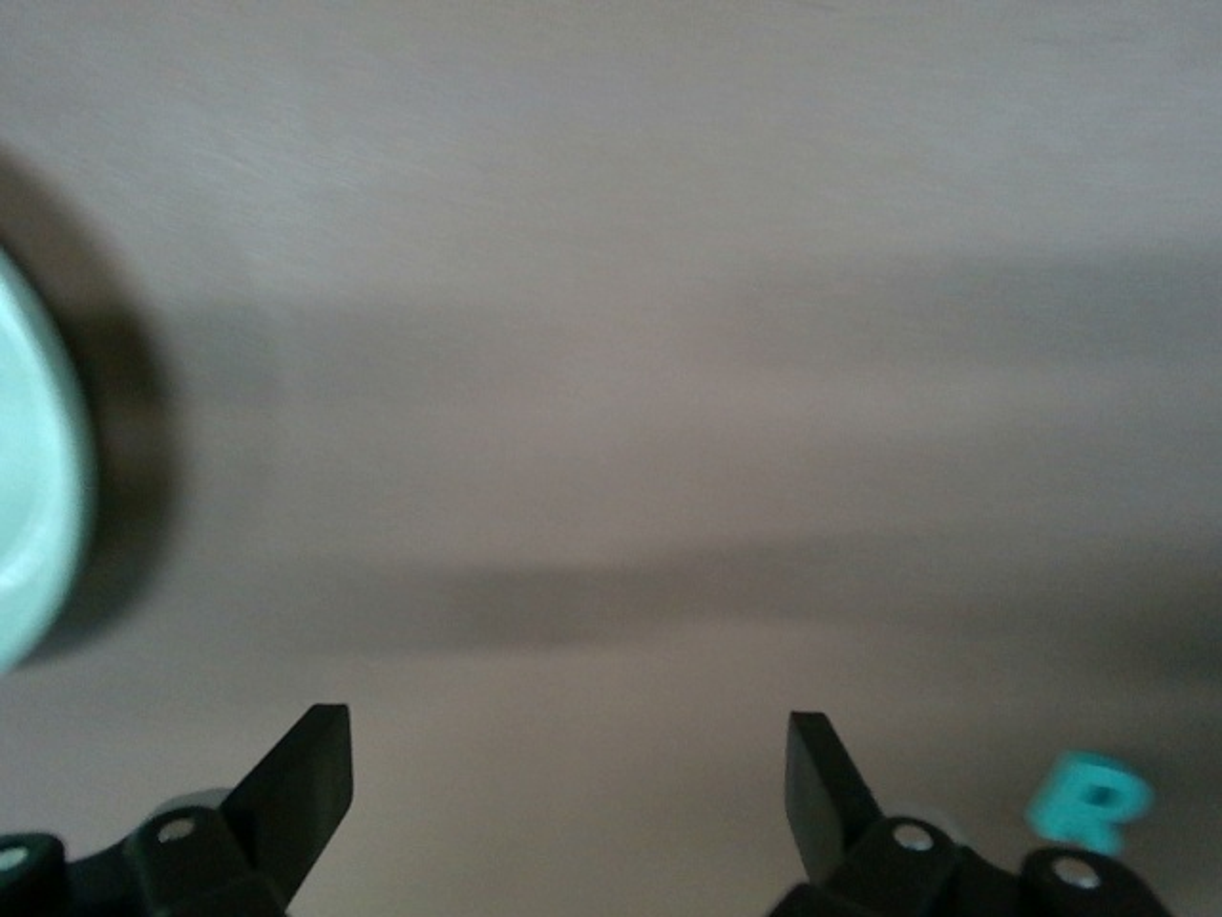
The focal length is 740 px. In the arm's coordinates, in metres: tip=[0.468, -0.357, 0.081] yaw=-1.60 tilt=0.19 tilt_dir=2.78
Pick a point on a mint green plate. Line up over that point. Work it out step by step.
Mint green plate: pixel (44, 554)
Spot straight below the gripper: (602, 580)
Gap right in the picture ≈ -0.187 m
Gap up in the picture ≈ 0.013 m
Picture right, in the arm's axes = (cos(yaw), sin(yaw)) = (cos(-1.60), sin(-1.60)) = (-0.029, -1.000)
Picture up, in the arm's axes = (-sin(yaw), cos(yaw)) = (1.000, -0.029)
Move = gap right · picture right + gap up · picture up = -0.187 · (-0.029, -1.000) + 0.013 · (1.000, -0.029) = (0.018, 0.187) m
Goal = tip + move = (0.468, -0.357) + (0.018, 0.187) = (0.486, -0.170) m
Distance to move = √(0.018² + 0.187²) = 0.188 m
Lined up before moving (within 0.02 m)? 0.188 ≥ 0.02, so no
